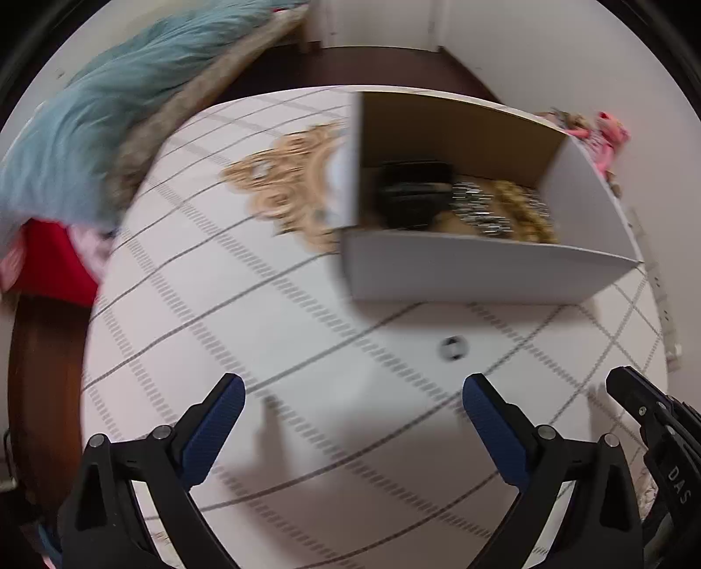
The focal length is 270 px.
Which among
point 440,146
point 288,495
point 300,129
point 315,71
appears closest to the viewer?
point 288,495

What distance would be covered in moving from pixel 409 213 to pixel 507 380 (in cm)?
12.0

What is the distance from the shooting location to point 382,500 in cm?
11.3

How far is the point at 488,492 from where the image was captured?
0.362ft

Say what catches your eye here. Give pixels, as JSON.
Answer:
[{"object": "little dark ring", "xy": [454, 349]}]

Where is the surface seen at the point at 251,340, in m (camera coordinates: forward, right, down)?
(0.149, -0.059, 0.025)

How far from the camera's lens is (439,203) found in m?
0.155

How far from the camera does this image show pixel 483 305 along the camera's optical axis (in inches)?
6.08

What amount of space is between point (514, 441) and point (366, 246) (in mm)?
86

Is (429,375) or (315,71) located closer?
(429,375)

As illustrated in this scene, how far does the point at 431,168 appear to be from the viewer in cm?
17.9

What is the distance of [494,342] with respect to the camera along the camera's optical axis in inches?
5.73

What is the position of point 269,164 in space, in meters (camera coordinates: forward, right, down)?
(0.207, -0.072, -0.116)

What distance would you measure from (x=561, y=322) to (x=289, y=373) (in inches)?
7.27

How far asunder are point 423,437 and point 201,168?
0.287m

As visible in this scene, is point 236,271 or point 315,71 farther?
point 315,71

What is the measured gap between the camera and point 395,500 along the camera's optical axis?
0.113 meters

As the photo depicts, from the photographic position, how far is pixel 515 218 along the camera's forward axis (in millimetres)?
177
